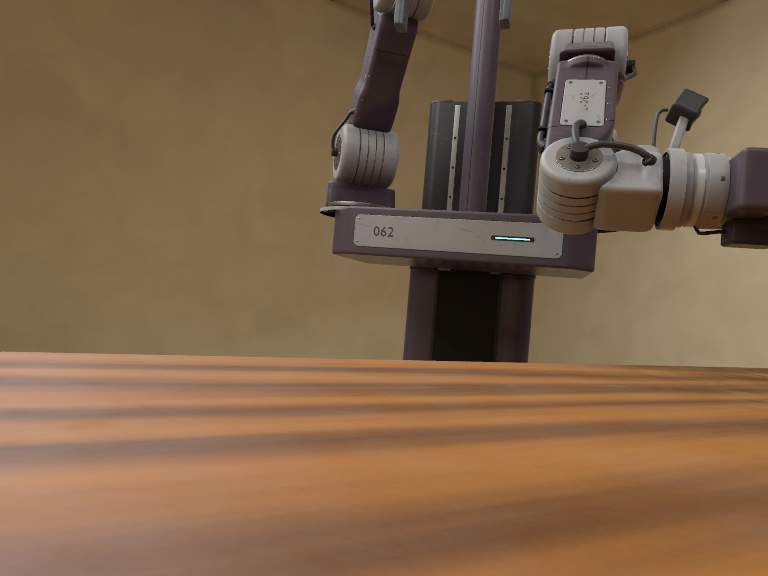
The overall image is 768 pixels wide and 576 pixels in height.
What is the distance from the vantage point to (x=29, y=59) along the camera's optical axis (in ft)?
11.264

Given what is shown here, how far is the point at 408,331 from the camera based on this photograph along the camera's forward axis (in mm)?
1203

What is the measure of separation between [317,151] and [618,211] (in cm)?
404.9

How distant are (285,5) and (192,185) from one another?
4.898ft

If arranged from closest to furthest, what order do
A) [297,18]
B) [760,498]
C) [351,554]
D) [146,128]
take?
[351,554] → [760,498] → [146,128] → [297,18]

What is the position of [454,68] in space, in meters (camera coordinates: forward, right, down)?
(4.980, 0.601, -1.870)

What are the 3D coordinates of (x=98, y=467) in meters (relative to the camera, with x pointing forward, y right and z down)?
(0.133, -0.065, 0.041)

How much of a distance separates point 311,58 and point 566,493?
4.567 metres

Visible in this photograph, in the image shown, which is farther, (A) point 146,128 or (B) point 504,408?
(A) point 146,128

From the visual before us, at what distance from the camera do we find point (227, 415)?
0.197 m

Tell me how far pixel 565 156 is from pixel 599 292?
442.2 cm

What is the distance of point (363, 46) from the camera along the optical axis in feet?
14.885

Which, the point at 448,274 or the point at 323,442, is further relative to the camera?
the point at 448,274

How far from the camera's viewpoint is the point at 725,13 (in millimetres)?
3936

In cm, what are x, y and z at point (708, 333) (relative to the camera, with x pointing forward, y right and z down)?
(386.0, 214.3, 30.1)

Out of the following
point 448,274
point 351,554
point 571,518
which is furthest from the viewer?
point 448,274

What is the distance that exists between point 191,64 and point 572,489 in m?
4.265

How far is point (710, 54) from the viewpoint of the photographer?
4.004 m

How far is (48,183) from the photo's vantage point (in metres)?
3.501

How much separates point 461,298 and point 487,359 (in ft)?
0.429

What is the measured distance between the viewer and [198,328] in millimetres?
3971

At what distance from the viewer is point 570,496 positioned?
0.141 m

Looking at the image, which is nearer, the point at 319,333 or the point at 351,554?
the point at 351,554
